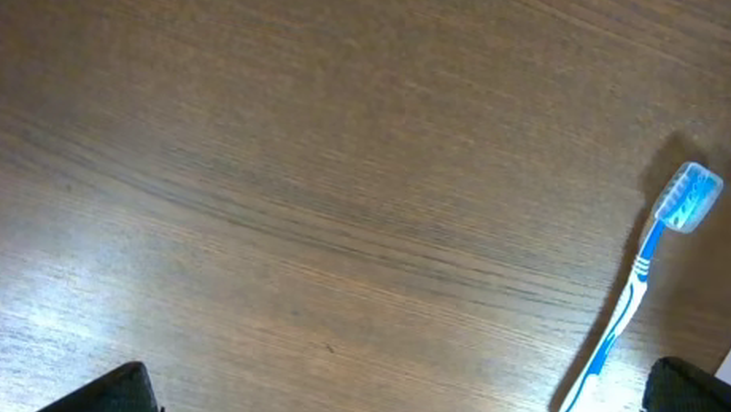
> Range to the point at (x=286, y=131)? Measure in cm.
29.0cm, roughly.
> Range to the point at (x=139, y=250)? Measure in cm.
32.4cm, roughly.
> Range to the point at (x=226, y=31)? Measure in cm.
27.6cm, roughly.
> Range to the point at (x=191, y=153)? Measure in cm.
30.0cm, roughly.
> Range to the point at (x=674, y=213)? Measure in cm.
26.9cm, roughly.
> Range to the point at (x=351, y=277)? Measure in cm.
31.5cm, roughly.
